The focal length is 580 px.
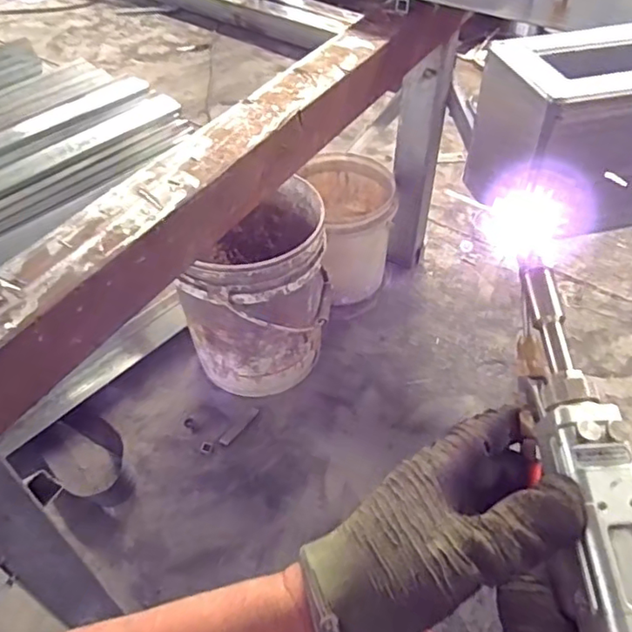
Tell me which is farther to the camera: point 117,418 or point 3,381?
point 117,418

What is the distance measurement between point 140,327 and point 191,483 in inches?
14.58

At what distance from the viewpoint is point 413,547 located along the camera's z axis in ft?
0.908

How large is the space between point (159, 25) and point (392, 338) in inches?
77.36

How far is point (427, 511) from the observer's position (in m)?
0.289

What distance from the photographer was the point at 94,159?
5.120 feet

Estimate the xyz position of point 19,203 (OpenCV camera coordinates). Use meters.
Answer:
(-0.747, -0.284, 1.463)

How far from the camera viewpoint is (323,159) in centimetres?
137.3

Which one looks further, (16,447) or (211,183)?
(16,447)

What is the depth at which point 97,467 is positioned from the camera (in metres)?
1.126

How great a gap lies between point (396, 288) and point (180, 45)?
1.616 m

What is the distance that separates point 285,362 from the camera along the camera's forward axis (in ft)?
3.772

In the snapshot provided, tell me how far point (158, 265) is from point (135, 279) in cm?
2.9

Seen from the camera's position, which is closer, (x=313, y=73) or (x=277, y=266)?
(x=313, y=73)

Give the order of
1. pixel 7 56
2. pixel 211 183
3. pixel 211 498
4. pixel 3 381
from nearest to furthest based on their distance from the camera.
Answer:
pixel 3 381, pixel 211 183, pixel 211 498, pixel 7 56

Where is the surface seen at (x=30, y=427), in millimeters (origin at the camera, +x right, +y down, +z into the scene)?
(-545, 214, 1108)

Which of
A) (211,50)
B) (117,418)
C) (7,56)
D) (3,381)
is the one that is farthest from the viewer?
(211,50)

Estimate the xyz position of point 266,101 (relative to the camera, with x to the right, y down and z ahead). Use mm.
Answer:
(-61, -265, 717)

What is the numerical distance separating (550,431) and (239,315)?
0.754 metres

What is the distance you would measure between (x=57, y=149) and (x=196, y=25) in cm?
124.0

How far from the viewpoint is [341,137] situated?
5.599 feet

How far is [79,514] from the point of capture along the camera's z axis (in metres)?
1.034

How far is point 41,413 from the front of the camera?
44.18 inches
